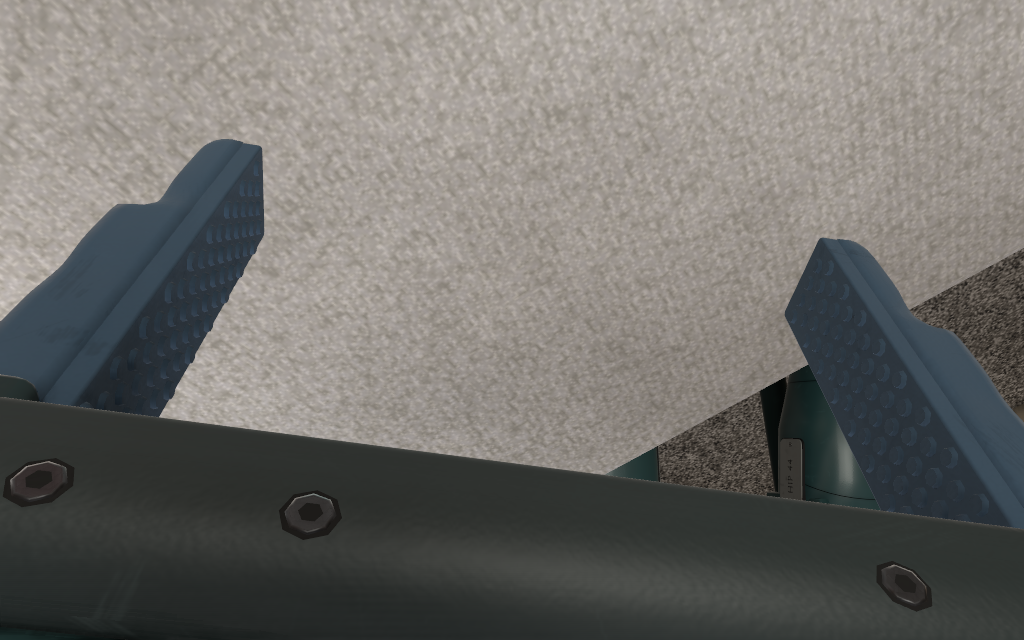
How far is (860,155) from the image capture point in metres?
0.35

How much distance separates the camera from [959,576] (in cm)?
6.6

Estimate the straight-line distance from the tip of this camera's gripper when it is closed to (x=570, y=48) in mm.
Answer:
174

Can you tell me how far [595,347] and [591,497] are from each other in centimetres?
34.4

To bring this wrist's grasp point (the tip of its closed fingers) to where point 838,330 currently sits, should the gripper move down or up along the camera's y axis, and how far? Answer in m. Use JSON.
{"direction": "down", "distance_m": 0.019}

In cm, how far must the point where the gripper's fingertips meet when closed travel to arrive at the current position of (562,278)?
22.3

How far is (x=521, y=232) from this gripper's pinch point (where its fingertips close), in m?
0.20

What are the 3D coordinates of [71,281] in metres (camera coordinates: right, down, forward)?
(-0.058, -0.005, 0.098)

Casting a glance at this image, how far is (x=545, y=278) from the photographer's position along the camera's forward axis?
0.37m

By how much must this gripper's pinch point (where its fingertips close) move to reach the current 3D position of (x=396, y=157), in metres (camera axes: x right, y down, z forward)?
(-0.055, -0.052, 0.166)

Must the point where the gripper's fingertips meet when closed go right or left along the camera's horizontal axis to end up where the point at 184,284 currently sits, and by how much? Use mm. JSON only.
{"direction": "left", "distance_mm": 54}

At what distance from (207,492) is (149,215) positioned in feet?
0.22

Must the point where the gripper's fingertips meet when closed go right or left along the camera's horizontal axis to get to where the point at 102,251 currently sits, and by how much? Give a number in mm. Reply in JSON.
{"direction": "left", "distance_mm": 63}

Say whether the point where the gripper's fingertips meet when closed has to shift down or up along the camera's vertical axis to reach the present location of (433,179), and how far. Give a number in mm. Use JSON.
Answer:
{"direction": "up", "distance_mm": 45}

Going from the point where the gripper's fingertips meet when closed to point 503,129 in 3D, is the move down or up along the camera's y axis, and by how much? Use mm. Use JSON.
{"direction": "up", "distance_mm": 64}

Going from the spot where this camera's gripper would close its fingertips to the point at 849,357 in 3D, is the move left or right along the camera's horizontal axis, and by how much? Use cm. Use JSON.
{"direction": "right", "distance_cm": 5.4}

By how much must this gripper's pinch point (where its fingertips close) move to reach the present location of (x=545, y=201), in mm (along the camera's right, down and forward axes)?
(10, -37, 191)

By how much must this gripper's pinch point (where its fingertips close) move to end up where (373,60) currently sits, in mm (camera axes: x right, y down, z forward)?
(-60, -84, 138)

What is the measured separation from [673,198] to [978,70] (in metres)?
0.14

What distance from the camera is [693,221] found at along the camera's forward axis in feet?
1.19
